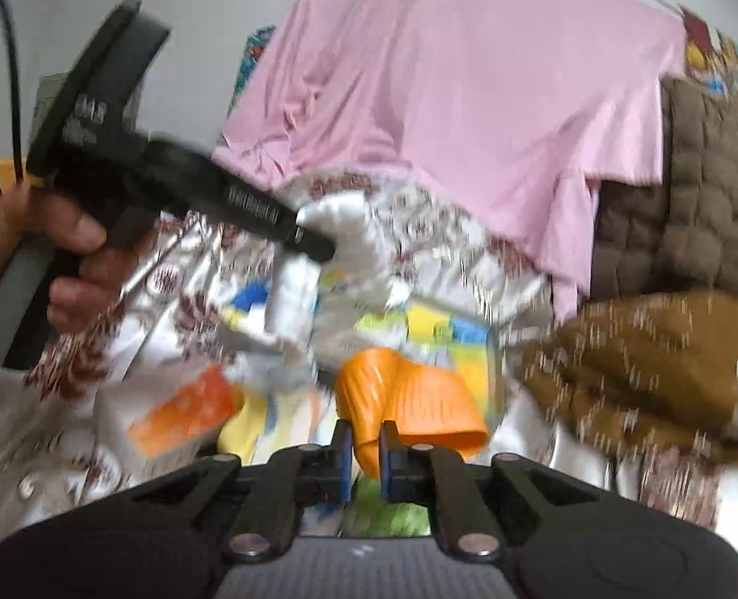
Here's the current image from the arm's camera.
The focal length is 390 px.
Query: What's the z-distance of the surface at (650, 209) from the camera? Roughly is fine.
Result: 26 inches
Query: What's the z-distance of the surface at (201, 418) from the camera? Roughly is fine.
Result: 11 inches
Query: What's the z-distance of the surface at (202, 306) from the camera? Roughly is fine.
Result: 19 inches
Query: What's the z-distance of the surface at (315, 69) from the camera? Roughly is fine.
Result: 42 inches
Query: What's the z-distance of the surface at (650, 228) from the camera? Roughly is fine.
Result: 26 inches
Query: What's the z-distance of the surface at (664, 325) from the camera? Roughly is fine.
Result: 16 inches
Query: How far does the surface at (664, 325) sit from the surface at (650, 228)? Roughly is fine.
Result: 15 inches
